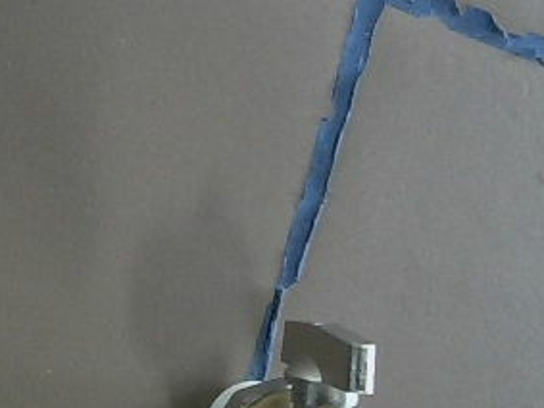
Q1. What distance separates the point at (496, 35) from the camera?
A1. ~32 cm

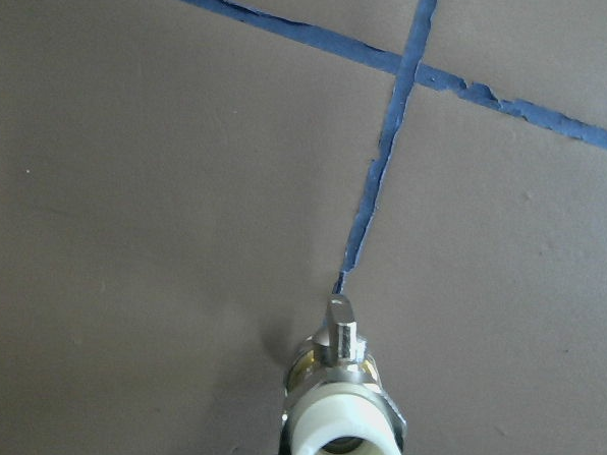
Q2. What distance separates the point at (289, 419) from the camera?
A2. ~17 cm

